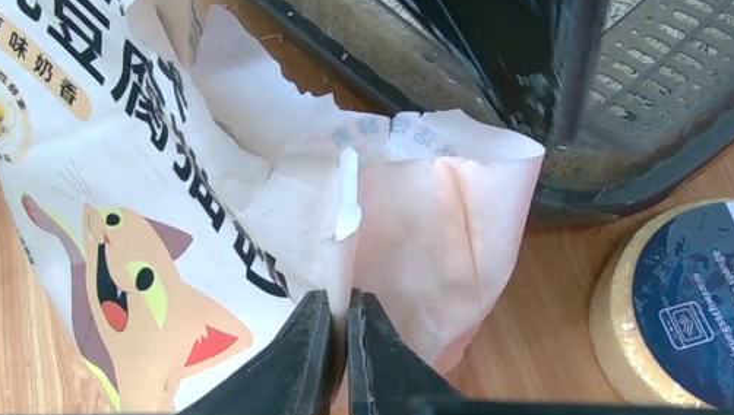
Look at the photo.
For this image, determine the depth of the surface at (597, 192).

0.266 metres

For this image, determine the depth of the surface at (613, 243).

0.326 metres

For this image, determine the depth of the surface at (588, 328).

0.310 metres

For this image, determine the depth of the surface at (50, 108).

0.176 metres

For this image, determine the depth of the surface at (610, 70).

0.284 metres

